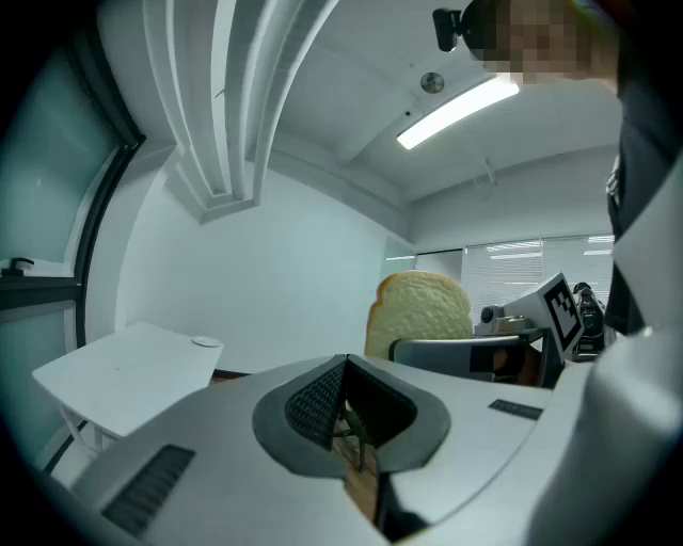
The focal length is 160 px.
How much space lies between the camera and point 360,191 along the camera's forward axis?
2.46m

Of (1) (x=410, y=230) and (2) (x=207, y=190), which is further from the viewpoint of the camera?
(1) (x=410, y=230)

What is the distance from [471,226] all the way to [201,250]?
3.55 m

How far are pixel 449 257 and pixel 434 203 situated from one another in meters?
1.14

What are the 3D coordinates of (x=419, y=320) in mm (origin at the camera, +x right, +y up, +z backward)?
(66, -40, -127)

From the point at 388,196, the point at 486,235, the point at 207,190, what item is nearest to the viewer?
the point at 207,190

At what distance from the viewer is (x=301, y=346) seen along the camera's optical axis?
1825mm

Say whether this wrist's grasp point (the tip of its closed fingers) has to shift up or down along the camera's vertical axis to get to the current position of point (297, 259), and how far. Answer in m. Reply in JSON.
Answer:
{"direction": "up", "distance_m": 0.214}

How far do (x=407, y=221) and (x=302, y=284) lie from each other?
2328 mm

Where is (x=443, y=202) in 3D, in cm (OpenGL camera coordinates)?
(183.1, 130.7, -252.8)

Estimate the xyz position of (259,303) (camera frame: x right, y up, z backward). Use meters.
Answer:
(-0.904, -0.327, -1.619)

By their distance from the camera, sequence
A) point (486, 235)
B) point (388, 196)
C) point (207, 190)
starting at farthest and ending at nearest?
point (388, 196), point (486, 235), point (207, 190)

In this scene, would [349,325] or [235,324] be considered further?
[349,325]

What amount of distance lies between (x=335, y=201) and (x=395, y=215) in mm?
1255

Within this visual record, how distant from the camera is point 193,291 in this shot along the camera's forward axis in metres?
1.27

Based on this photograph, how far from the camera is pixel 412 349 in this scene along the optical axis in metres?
0.11

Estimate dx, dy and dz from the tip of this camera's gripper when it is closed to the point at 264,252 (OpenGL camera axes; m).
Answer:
(-0.878, 0.287, -1.550)

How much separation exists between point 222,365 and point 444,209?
3.95 metres

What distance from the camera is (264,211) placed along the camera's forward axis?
1667 millimetres

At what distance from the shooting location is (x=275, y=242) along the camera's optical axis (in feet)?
5.66

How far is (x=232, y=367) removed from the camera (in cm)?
142.0

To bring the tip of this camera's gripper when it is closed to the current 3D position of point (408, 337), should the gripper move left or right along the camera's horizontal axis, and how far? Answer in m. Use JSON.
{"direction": "right", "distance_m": 0.047}

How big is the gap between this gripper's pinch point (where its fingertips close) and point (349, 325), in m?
2.14

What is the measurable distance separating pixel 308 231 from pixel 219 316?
4.554ft

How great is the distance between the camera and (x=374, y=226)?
2425 mm

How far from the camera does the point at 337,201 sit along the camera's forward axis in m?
2.14

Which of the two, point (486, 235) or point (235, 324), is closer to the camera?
point (235, 324)
